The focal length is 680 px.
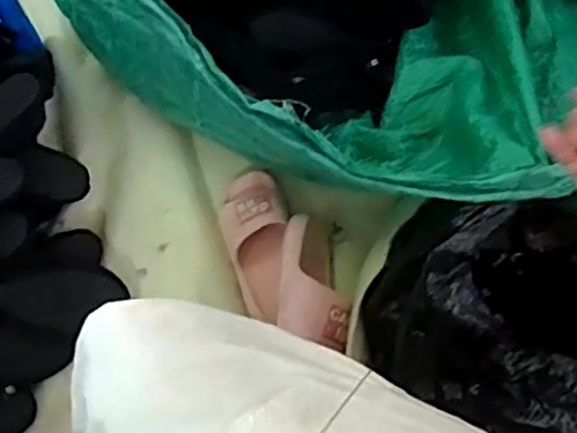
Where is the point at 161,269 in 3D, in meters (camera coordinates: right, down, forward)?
(-0.190, 0.075, 1.026)

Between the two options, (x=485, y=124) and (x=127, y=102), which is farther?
(x=127, y=102)

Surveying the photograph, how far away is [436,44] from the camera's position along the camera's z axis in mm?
1111

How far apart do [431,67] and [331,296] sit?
1.211 feet

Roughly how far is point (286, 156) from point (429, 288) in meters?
0.259

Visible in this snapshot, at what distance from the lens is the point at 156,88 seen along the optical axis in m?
1.001

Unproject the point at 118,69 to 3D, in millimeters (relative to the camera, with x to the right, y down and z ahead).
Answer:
(-265, -230, 1034)

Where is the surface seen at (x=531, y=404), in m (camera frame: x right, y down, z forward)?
(0.254, 0.194, 0.745)

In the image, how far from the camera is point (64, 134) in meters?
1.116

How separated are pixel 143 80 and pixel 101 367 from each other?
0.574 m

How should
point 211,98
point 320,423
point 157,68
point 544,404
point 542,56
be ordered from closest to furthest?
1. point 320,423
2. point 544,404
3. point 211,98
4. point 157,68
5. point 542,56

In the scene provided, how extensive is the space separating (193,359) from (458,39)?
31.54 inches

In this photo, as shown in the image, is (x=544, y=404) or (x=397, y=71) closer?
(x=544, y=404)

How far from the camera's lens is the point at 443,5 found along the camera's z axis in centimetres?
112.9

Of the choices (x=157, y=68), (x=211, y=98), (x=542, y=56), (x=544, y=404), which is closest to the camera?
(x=544, y=404)

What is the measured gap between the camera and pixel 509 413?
0.753 m

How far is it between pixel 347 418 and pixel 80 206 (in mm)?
681

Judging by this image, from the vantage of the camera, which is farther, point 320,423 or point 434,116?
point 434,116

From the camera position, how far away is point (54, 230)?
106.8 cm

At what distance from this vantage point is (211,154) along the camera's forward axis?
1123mm

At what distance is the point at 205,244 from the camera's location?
3.452 feet

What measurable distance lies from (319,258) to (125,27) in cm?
43.6

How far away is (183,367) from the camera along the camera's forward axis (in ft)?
1.724
